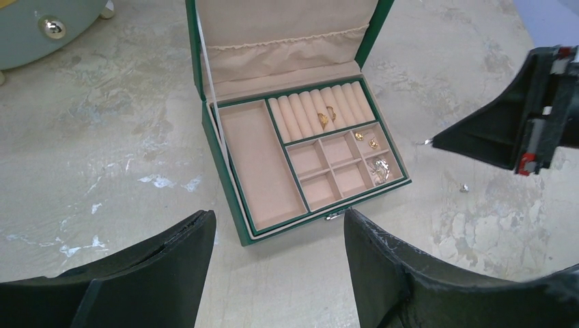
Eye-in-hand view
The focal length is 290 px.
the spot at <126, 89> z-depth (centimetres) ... 37.4
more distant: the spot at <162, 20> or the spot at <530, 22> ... spot at <530, 22>
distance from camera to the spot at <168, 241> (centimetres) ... 9.7
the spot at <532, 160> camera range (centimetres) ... 23.4
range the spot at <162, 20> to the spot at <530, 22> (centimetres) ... 80.5
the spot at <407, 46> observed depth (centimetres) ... 54.5
